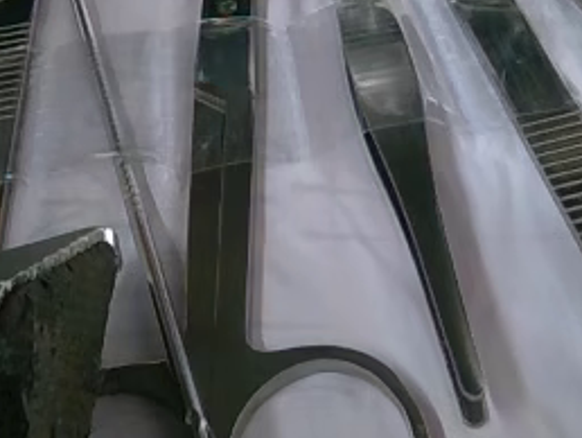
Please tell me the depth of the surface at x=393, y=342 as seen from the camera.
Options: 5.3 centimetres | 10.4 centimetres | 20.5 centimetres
10.4 centimetres
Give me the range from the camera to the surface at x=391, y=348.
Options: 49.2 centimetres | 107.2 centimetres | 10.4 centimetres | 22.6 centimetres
10.4 centimetres
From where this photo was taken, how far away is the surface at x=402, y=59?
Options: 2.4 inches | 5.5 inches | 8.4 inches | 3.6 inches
5.5 inches
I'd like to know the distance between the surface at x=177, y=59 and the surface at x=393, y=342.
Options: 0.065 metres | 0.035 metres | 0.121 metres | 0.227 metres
0.065 metres
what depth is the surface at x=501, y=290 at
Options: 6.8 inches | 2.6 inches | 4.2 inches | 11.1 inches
4.2 inches
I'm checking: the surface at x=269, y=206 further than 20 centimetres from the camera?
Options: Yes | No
No
